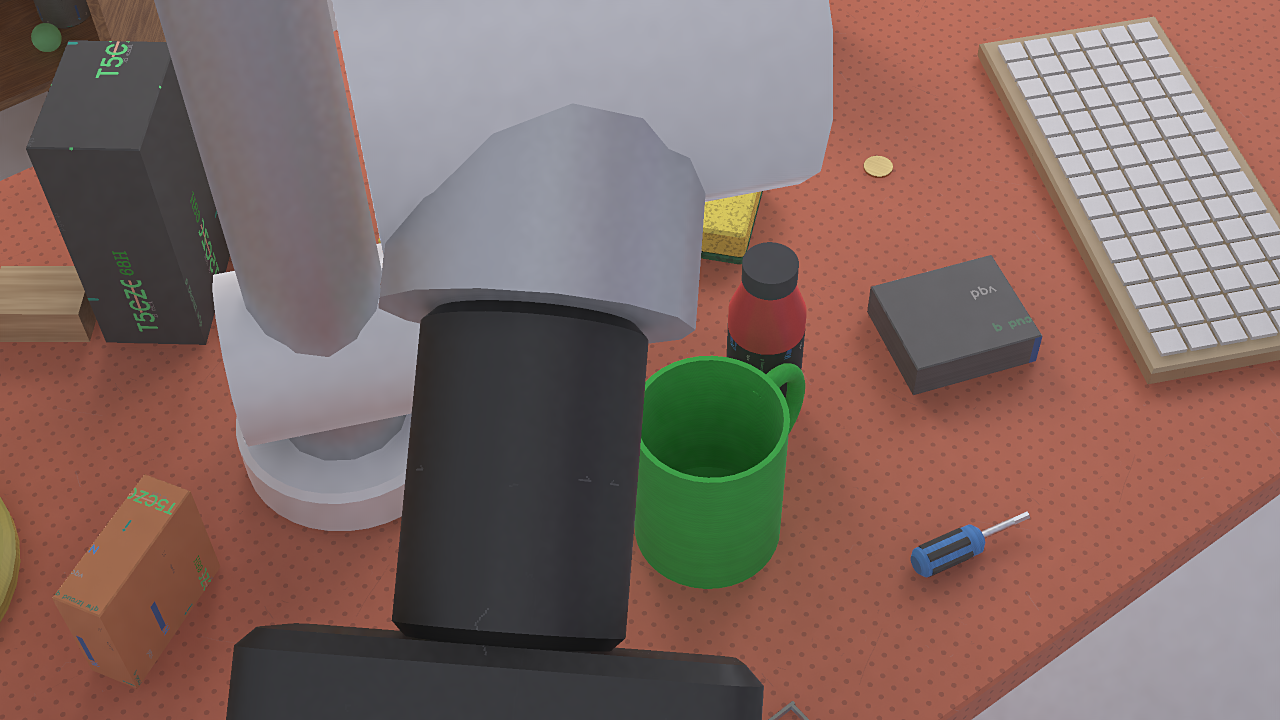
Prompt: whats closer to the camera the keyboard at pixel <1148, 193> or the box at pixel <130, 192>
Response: the box

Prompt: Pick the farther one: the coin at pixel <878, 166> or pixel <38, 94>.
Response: pixel <38, 94>

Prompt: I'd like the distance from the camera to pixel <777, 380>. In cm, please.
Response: 88.6 cm

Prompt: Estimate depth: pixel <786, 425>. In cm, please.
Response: 85.0 cm

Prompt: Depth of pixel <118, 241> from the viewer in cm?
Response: 95.0 cm

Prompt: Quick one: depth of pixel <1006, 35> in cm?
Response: 118.9 cm

